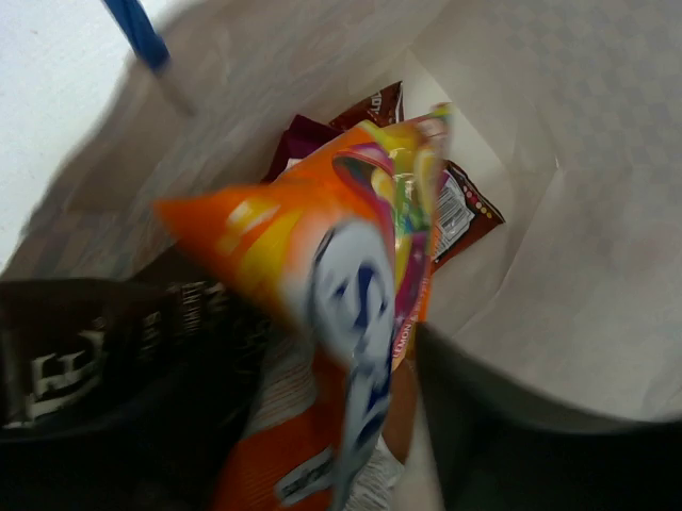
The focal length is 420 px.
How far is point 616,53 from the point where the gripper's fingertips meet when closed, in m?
0.21

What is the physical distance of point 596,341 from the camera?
235mm

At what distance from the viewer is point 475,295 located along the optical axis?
33.9 cm

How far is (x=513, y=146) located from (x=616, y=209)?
111 millimetres

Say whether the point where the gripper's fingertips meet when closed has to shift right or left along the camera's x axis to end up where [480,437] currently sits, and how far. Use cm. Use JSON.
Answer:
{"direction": "right", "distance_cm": 2.5}

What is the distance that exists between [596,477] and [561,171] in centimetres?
32.7

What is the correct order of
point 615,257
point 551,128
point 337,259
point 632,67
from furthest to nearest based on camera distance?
point 551,128 → point 615,257 → point 632,67 → point 337,259

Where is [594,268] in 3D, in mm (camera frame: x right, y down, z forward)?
(156, 6, 261)

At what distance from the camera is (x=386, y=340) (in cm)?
10.4

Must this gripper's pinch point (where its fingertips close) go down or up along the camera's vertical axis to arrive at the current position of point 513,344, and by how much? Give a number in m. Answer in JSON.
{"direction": "down", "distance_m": 0.034}

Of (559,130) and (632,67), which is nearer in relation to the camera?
(632,67)

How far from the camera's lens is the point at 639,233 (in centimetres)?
24.0

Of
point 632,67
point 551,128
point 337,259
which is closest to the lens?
point 337,259

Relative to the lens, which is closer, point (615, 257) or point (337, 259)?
point (337, 259)

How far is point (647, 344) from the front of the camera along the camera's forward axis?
0.21 metres

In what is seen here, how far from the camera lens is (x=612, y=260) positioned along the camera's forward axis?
25.1cm

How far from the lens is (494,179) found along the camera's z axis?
1.205 ft

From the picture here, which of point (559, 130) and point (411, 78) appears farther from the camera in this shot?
point (411, 78)

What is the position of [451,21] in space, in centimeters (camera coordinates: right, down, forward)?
(7.3, -16.7, 28.9)

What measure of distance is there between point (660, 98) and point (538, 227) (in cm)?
12.6

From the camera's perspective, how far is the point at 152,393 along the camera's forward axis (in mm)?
84

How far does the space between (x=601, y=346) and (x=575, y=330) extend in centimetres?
1.9

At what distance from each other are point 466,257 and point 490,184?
0.07m

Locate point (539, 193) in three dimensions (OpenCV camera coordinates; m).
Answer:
(0.155, -0.053, 0.335)

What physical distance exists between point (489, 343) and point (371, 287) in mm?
232

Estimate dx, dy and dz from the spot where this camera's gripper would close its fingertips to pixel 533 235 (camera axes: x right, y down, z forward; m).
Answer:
(0.153, -0.043, 0.175)

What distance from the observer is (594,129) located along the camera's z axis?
25.9cm
